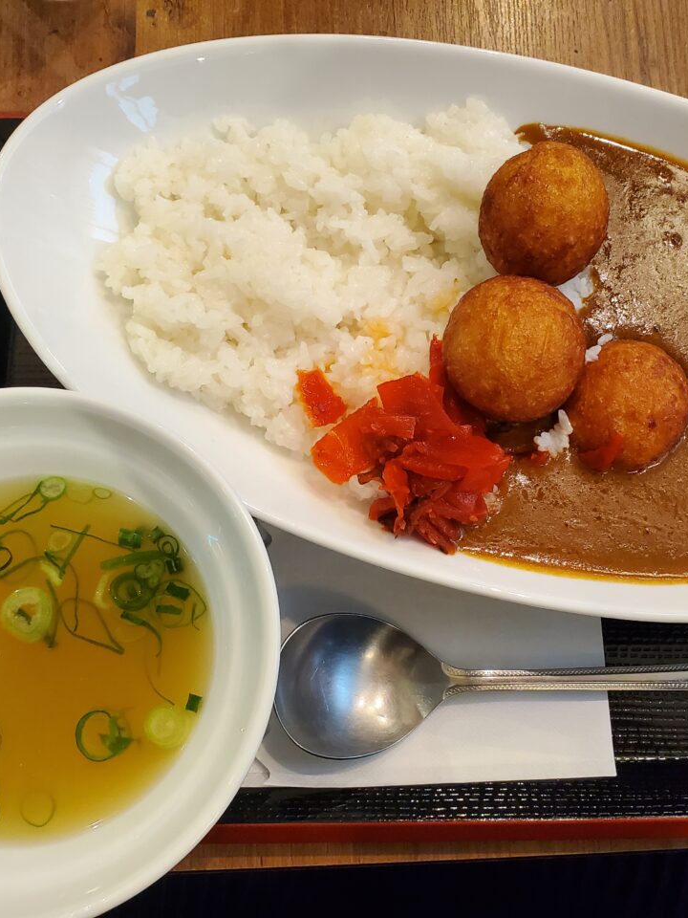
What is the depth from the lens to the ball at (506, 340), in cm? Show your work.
Edges: (514, 275), (514, 422)
Physical span across the view ≈ 4.4 cm
Span in the image = 422 - 275 = 147 px
Focal length ≈ 920 px
Distance from the camera = focal length × physical span / span in the image = 920 × 4.4 / 147 = 27.5 cm
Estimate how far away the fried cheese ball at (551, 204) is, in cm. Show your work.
Edges: (548, 141), (549, 285)
Physical span across the view ≈ 4.6 cm
Span in the image = √((549 - 548)² + (285 - 141)²) = 144 px
Distance from the camera = focal length × physical span / span in the image = 920 × 4.6 / 144 = 29.4 cm
